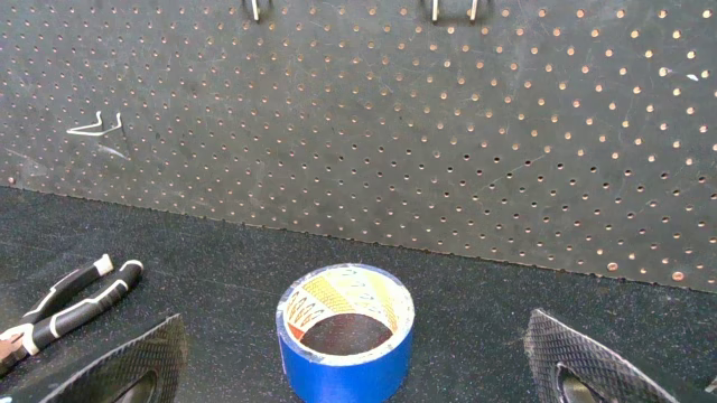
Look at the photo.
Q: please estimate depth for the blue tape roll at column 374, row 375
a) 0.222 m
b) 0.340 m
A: a
